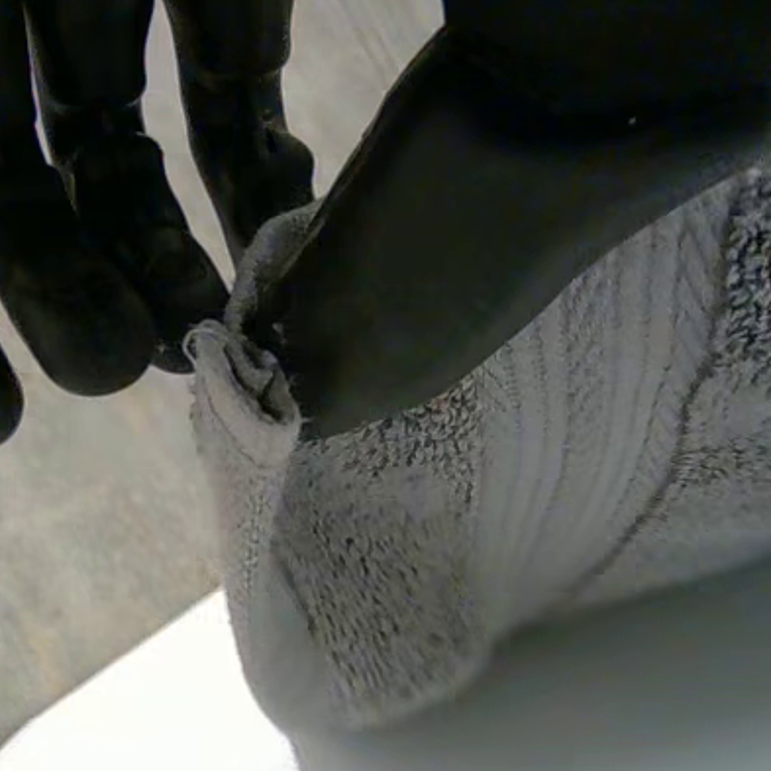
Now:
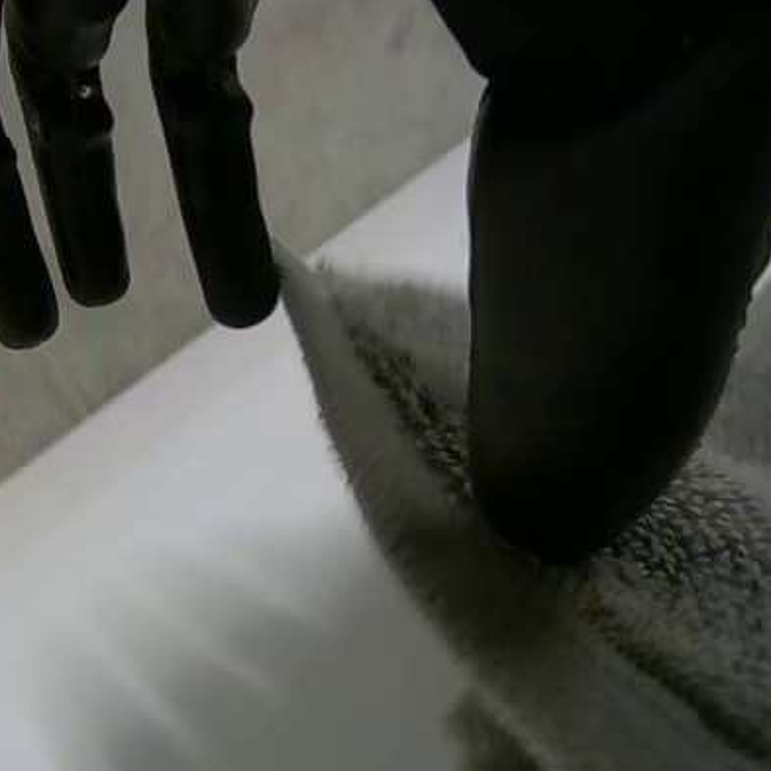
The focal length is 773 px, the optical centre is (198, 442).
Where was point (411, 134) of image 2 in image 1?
out of view
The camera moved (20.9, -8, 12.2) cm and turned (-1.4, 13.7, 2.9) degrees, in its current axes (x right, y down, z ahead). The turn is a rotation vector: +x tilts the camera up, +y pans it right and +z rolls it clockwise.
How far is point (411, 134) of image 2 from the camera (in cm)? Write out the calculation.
Match in image 1: out of view, so can't triangulate
Depth by eye ≈ 67.9 cm
